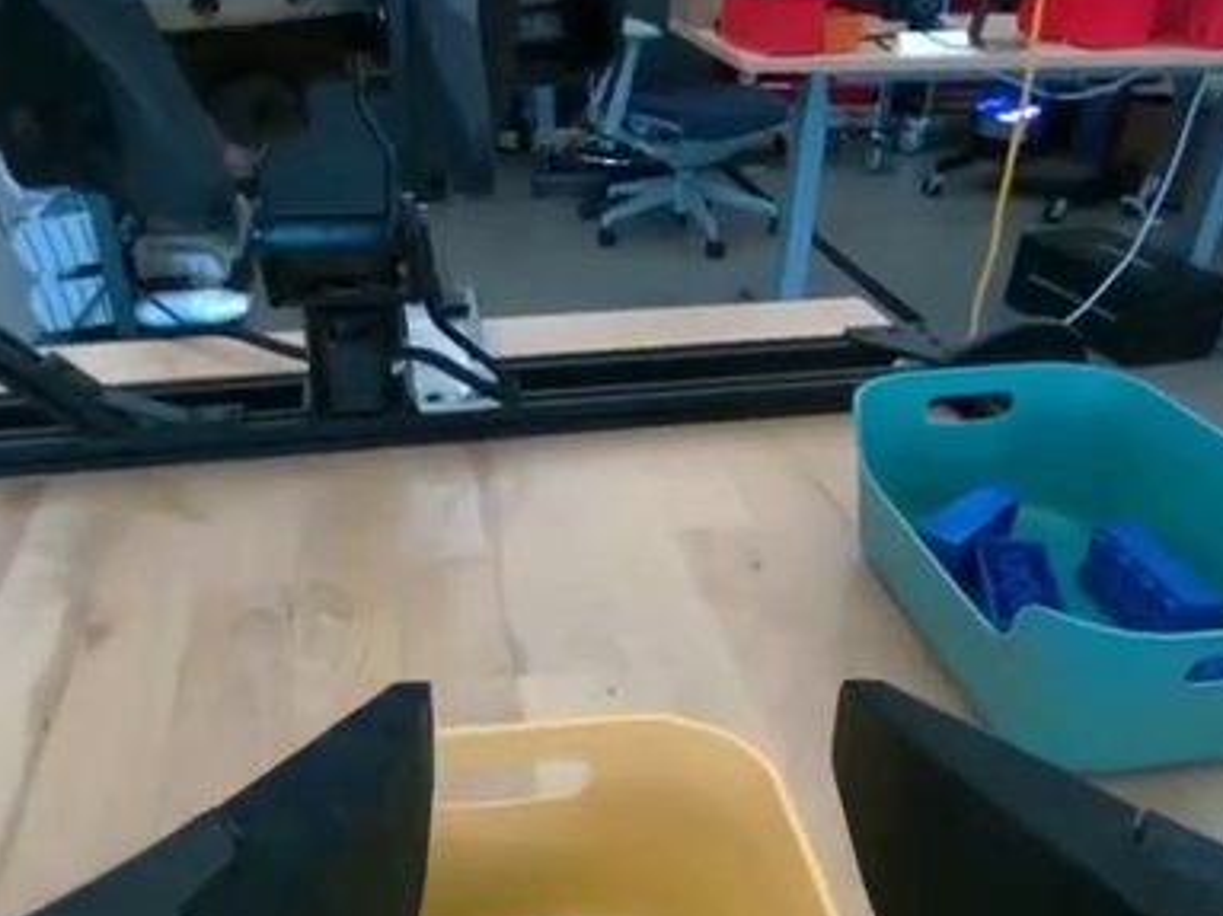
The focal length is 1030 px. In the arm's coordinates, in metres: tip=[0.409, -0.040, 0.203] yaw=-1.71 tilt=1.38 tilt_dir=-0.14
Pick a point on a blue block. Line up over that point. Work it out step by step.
Blue block: at (1138, 576)
Going straight down, the gripper lands: below the image
Gap right in the image ≈ 0.236 m
Gap up in the image ≈ 0.270 m
Image right, in the arm's axes = (cos(yaw), sin(yaw)) = (cos(-1.71), sin(-1.71)) = (-0.139, -0.990)
Image up, in the arm's axes = (-sin(yaw), cos(yaw)) = (0.990, -0.139)
Move = gap right × image right + gap up × image up = 0.236 × (-0.139, -0.990) + 0.270 × (0.990, -0.139) = (0.234, -0.271) m
Target = tip + move = (0.409, -0.040) + (0.234, -0.271) = (0.643, -0.311) m
Length of the move = √(0.234² + (-0.271)²) = 0.358 m
Already lined up (within 0.02 m)? 0.358 ≥ 0.02, so no
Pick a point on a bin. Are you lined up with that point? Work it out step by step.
Bin: at (1116, 700)
Going straight down, the gripper lands: below the image
Gap right in the image ≈ 0.182 m
Gap up in the image ≈ 0.182 m
Image right, in the arm's axes = (cos(yaw), sin(yaw)) = (cos(-1.71), sin(-1.71)) = (-0.139, -0.990)
Image up, in the arm's axes = (-sin(yaw), cos(yaw)) = (0.990, -0.139)
Move = gap right × image right + gap up × image up = 0.182 × (-0.139, -0.990) + 0.182 × (0.990, -0.139) = (0.155, -0.205) m
Target = tip + move = (0.409, -0.040) + (0.155, -0.205) = (0.564, -0.245) m
Length of the move = √(0.155² + (-0.205)²) = 0.257 m
Lined up (within 0.02 m)? 0.257 ≥ 0.02, so no
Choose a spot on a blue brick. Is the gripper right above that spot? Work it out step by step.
Blue brick: at (981, 518)
Going straight down, the gripper lands: below the image
Gap right in the image ≈ 0.184 m
Gap up in the image ≈ 0.309 m
Image right, in the arm's axes = (cos(yaw), sin(yaw)) = (cos(-1.71), sin(-1.71)) = (-0.139, -0.990)
Image up, in the arm's axes = (-sin(yaw), cos(yaw)) = (0.990, -0.139)
Move = gap right × image right + gap up × image up = 0.184 × (-0.139, -0.990) + 0.309 × (0.990, -0.139) = (0.280, -0.225) m
Target = tip + move = (0.409, -0.040) + (0.280, -0.225) = (0.689, -0.265) m
Length of the move = √(0.280² + (-0.225)²) = 0.359 m
Lined up (within 0.02 m)? 0.359 ≥ 0.02, so no
